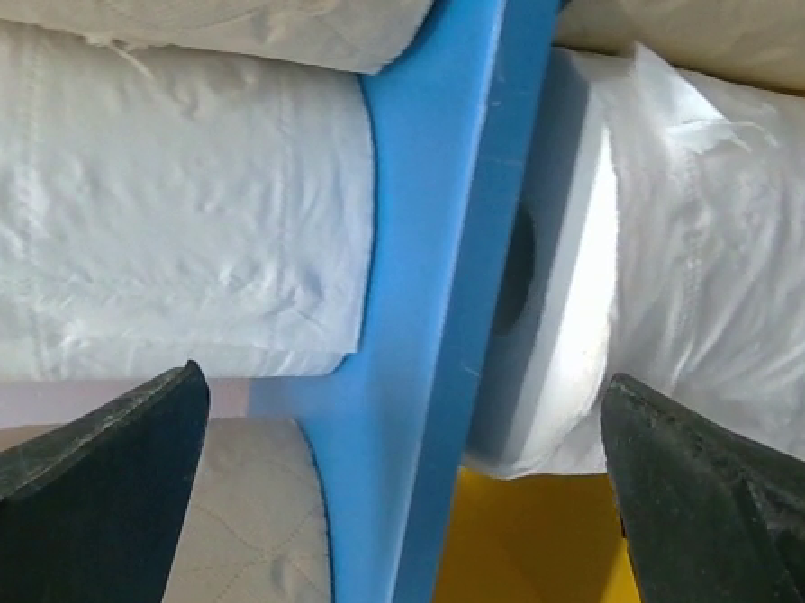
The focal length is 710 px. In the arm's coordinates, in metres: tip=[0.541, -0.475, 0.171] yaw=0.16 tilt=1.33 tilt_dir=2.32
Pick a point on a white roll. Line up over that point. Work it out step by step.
White roll: at (143, 215)
Spot straight below the gripper: (448, 388)
Offset right in the image ≈ -0.035 m
Offset up in the image ≈ 0.039 m
Image right, in the arm's axes = (cos(yaw), sin(yaw)) = (cos(0.16), sin(0.16)) = (0.987, 0.159)
Image up, in the arm's axes = (-sin(yaw), cos(yaw)) = (-0.159, 0.987)
Move = offset right * image right + offset up * image up = -0.035 * (0.987, 0.159) + 0.039 * (-0.159, 0.987) = (-0.041, 0.033) m
Target = tip + move = (0.541, -0.475) + (-0.041, 0.033) = (0.500, -0.442) m
Length of the move = sqrt((-0.041)^2 + 0.033^2) = 0.053 m
Already lined up (within 0.02 m)? 0.053 >= 0.02, so no
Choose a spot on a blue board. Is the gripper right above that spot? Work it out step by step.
Blue board: at (454, 101)
Spot straight below the gripper: (448, 388)
Offset right in the image ≈ 0.014 m
Offset up in the image ≈ 0.059 m
Image right, in the arm's axes = (cos(yaw), sin(yaw)) = (cos(0.16), sin(0.16)) = (0.987, 0.159)
Image up, in the arm's axes = (-sin(yaw), cos(yaw)) = (-0.159, 0.987)
Move = offset right * image right + offset up * image up = 0.014 * (0.987, 0.159) + 0.059 * (-0.159, 0.987) = (0.004, 0.060) m
Target = tip + move = (0.541, -0.475) + (0.004, 0.060) = (0.545, -0.415) m
Length of the move = sqrt(0.004^2 + 0.060^2) = 0.060 m
Lined up (within 0.02 m)? 0.060 >= 0.02, so no
